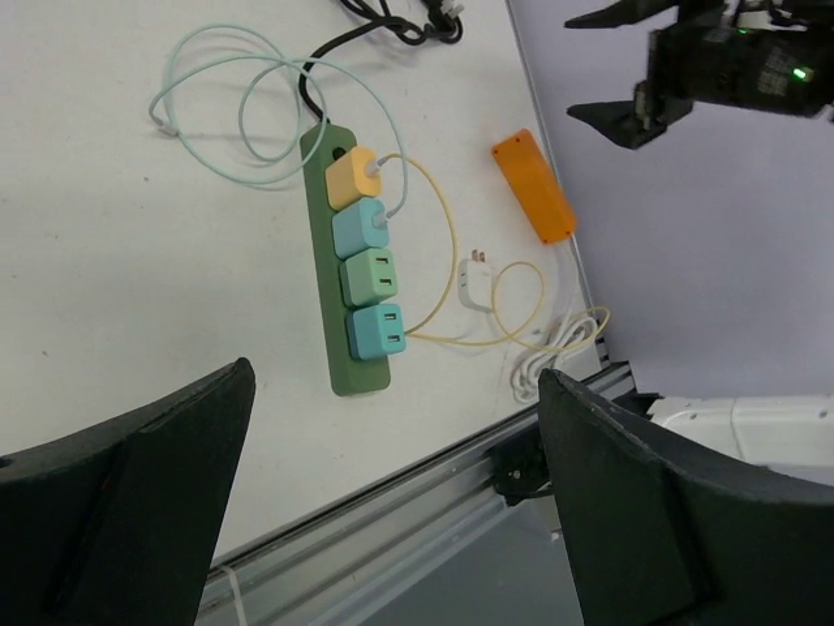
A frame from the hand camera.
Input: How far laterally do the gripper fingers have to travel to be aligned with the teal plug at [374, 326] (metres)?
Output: 0.029 m to the left, approximately.
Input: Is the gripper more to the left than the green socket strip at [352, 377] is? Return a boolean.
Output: False
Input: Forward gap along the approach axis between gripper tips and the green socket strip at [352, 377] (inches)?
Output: Estimated 6.1 in.
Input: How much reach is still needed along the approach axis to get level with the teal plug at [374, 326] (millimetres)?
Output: Approx. 171 mm.
